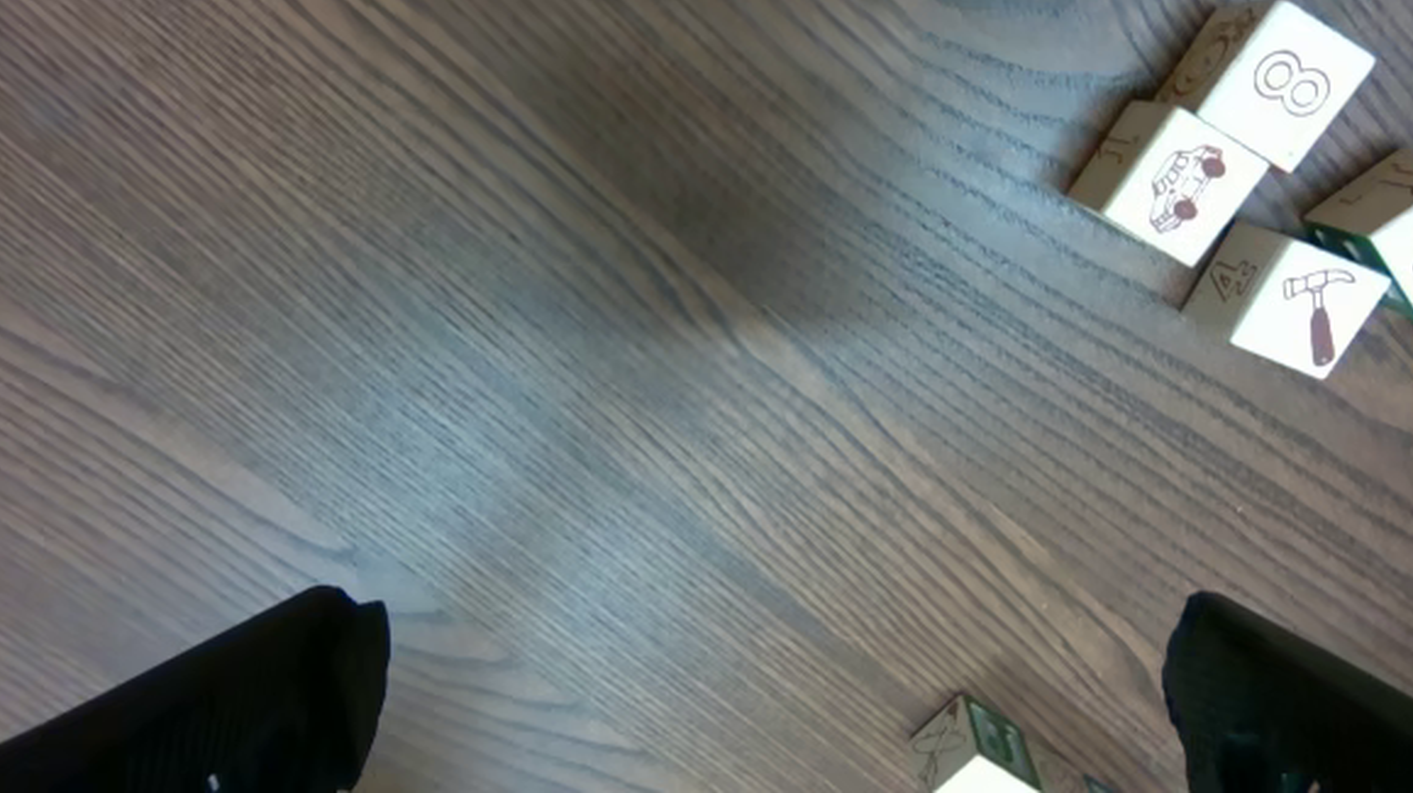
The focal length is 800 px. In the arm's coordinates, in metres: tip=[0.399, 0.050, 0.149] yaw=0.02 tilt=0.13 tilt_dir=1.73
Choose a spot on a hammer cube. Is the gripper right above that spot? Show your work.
Hammer cube: at (1287, 296)
Spot straight below the gripper: (756, 302)
Gap right in the picture ~ 0.140 m
Gap up in the picture ~ 0.012 m
Picture right, in the arm's axes = (cos(yaw), sin(yaw)) = (cos(0.02), sin(0.02)) = (1.000, 0.020)
Picture up, in the arm's axes = (-sin(yaw), cos(yaw)) = (-0.020, 1.000)
Move = gap right * picture right + gap up * picture up = 0.140 * (1.000, 0.020) + 0.012 * (-0.020, 1.000) = (0.140, 0.015) m
Goal = tip + move = (0.399, 0.050) + (0.140, 0.015) = (0.539, 0.065) m
Length of the move = sqrt(0.140**2 + 0.015**2) = 0.141 m
Lined up (within 0.02 m)? 0.141 >= 0.02, so no
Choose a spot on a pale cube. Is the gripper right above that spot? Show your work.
Pale cube: at (1270, 74)
Spot straight below the gripper: (756, 302)
Gap right in the picture ~ 0.123 m
Gap up in the picture ~ 0.067 m
Picture right, in the arm's axes = (cos(yaw), sin(yaw)) = (cos(0.02), sin(0.02)) = (1.000, 0.020)
Picture up, in the arm's axes = (-sin(yaw), cos(yaw)) = (-0.020, 1.000)
Move = gap right * picture right + gap up * picture up = 0.123 * (1.000, 0.020) + 0.067 * (-0.020, 1.000) = (0.122, 0.069) m
Goal = tip + move = (0.399, 0.050) + (0.122, 0.069) = (0.521, 0.119) m
Length of the move = sqrt(0.122**2 + 0.069**2) = 0.140 m
Lined up (within 0.02 m)? 0.140 >= 0.02, so no
